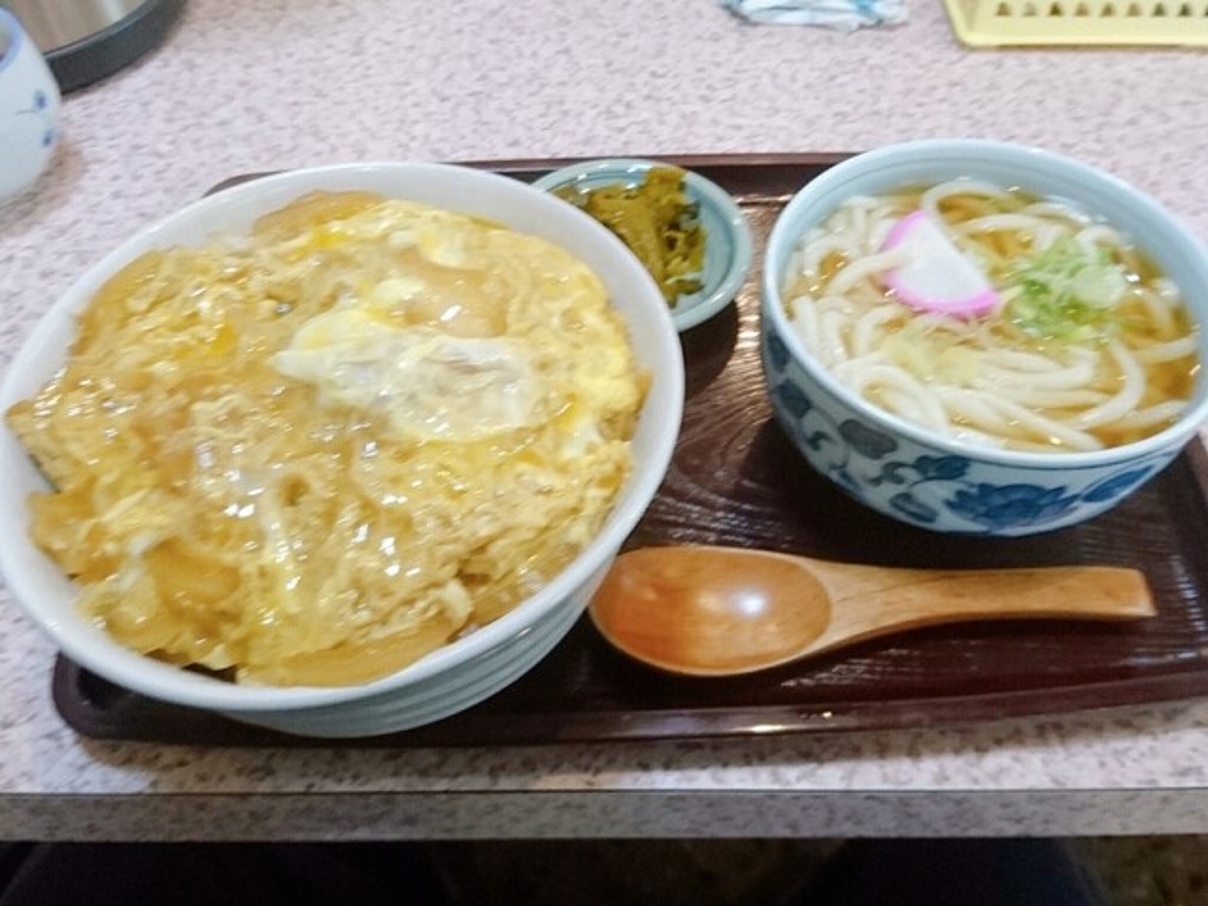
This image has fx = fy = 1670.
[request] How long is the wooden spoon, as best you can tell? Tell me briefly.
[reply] The estimated length of the wooden spoon is 6.7 inches.
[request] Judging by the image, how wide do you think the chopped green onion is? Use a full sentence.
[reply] The real width of the chopped green onion is roughly 1.6 inches.
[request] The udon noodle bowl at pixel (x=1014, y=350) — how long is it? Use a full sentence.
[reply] The physical length of the udon noodle bowl at pixel (x=1014, y=350) comes to roughly 5.3 inches.
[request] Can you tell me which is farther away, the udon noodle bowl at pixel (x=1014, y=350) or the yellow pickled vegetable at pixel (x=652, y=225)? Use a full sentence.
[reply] In this photo, of the udon noodle bowl at pixel (x=1014, y=350) and the yellow pickled vegetable at pixel (x=652, y=225), the more distant one is the yellow pickled vegetable.
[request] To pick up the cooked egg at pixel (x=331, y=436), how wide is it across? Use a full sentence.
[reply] In reality, the cooked egg at pixel (x=331, y=436) is 6.9 inches wide.
